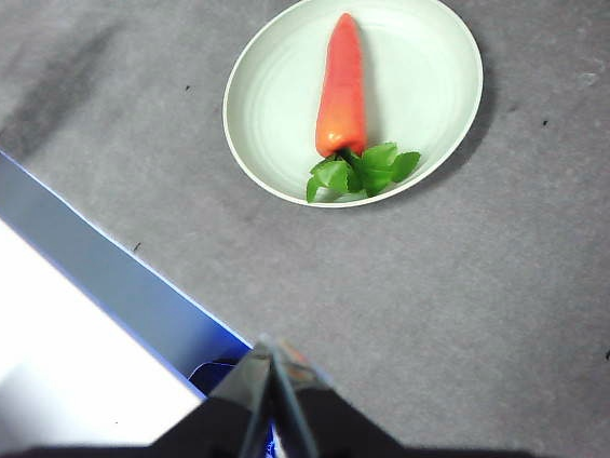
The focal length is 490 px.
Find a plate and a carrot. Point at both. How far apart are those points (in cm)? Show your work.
Plate: pixel (421, 56), depth ≈ 39.0 cm
Carrot: pixel (342, 108), depth ≈ 35.8 cm
Difference in the image plane ≈ 8.4 cm
Depth difference = 39.0 - 35.8 = 3.2 cm
Distance = sqrt(difference in the image plane^2 + depth difference^2) = sqrt(8.4^2 + 3.2^2) = 9.0 cm
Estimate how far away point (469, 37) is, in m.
0.36
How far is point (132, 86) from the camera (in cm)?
47.4
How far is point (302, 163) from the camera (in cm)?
39.4
